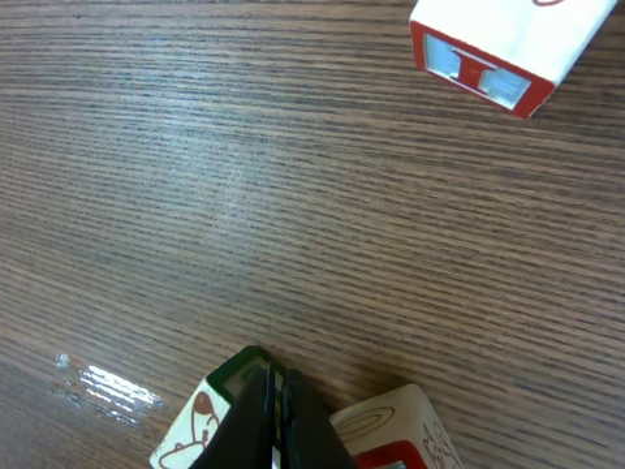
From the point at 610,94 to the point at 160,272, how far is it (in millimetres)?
129

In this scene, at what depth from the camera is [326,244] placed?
119 mm

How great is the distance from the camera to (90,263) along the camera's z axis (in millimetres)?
143

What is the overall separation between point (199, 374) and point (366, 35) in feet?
0.366

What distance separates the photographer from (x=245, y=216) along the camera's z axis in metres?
0.126

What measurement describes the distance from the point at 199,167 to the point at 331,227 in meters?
0.046

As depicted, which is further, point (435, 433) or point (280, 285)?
point (280, 285)

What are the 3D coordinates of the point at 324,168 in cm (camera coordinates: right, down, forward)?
(0.3, -1.8, 11.8)

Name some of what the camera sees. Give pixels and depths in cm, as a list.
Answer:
- green-edged block [192, 430]: 10.0 cm
- red-edged block [392, 424]: 9.8 cm

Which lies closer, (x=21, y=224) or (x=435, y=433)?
(x=435, y=433)

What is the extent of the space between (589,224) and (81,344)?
0.523 feet

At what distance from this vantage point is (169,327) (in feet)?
0.444

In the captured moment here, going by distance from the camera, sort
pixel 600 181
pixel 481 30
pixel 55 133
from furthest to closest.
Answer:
1. pixel 55 133
2. pixel 600 181
3. pixel 481 30

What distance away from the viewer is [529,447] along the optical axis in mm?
107

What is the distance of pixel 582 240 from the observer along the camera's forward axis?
0.102m

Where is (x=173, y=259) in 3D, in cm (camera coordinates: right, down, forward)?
(-4.5, 0.8, 13.4)

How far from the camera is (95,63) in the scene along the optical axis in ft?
0.455

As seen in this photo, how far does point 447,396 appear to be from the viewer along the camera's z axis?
11.2cm
